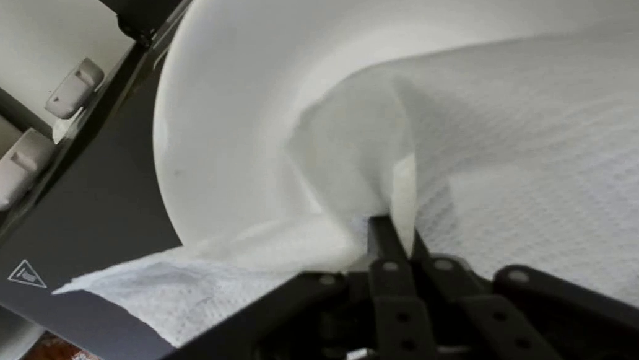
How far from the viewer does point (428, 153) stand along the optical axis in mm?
162

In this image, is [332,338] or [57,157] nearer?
[332,338]

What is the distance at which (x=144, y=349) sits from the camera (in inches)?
8.52

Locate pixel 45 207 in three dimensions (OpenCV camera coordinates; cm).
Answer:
(-10.4, 1.1, 17.0)

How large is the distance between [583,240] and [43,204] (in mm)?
198

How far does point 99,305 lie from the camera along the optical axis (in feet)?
0.66

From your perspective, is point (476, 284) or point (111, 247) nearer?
point (476, 284)

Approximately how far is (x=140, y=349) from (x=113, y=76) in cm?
15.4

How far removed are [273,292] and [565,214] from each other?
0.363 ft

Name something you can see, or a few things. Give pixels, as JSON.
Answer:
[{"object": "paper towel", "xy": [560, 193]}, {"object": "plate", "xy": [220, 106]}]

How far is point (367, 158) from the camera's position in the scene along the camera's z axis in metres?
0.17

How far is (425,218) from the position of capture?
0.535 ft

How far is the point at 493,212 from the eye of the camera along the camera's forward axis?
0.537ft

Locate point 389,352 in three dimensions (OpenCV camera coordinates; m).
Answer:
(0.013, 0.033, 0.085)

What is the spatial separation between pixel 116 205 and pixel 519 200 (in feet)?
0.49

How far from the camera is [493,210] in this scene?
0.537 ft

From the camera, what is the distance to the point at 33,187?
0.682 feet

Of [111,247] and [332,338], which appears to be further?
[111,247]
